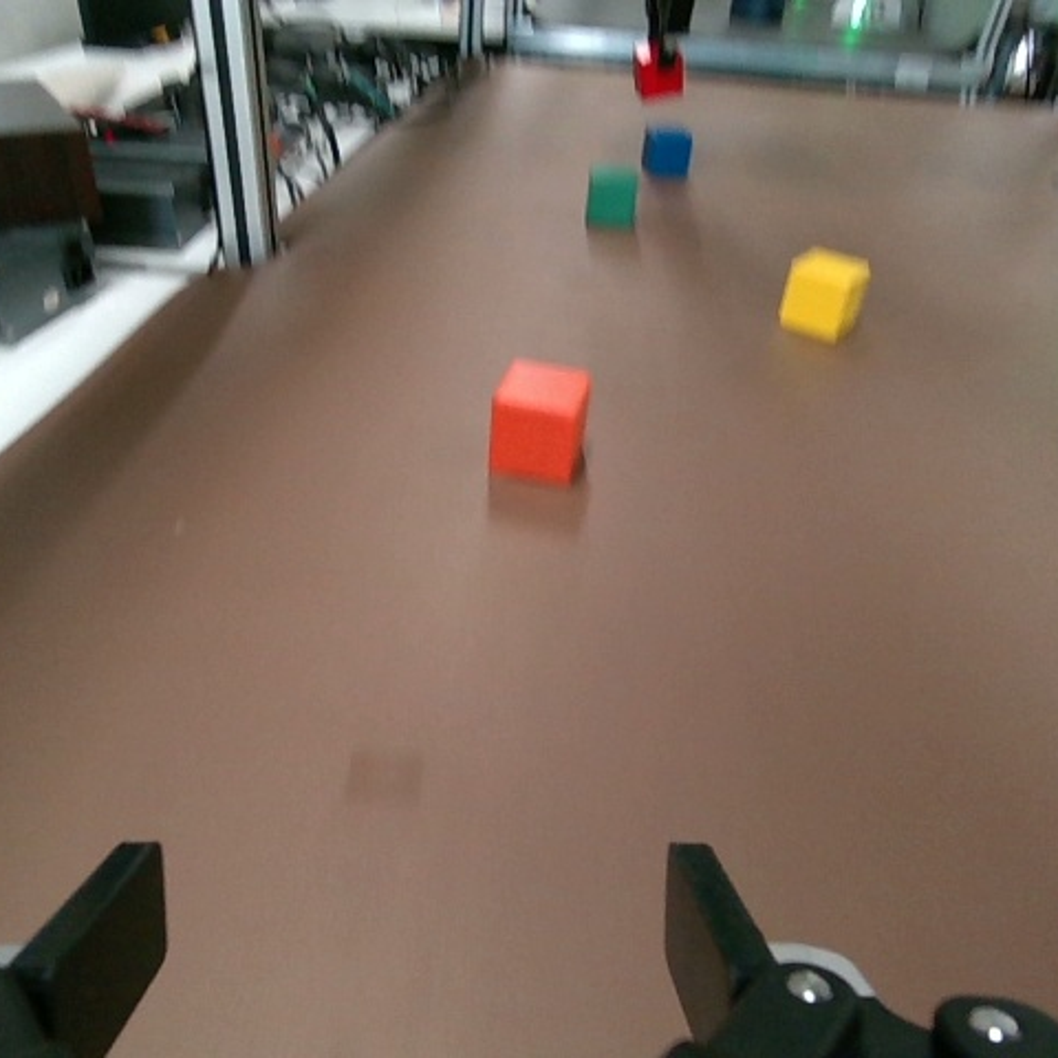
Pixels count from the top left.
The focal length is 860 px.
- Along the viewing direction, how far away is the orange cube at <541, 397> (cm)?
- 47.9 centimetres or so.
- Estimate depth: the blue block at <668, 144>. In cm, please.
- It's roughly 106.1 centimetres from the lens.
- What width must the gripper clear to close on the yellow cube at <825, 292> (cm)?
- Close to 6.0 centimetres.
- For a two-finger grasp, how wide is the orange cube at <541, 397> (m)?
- roughly 0.052 metres
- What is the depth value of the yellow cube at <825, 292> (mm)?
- 683 millimetres.
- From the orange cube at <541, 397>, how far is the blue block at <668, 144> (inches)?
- It comes to 29.3 inches.
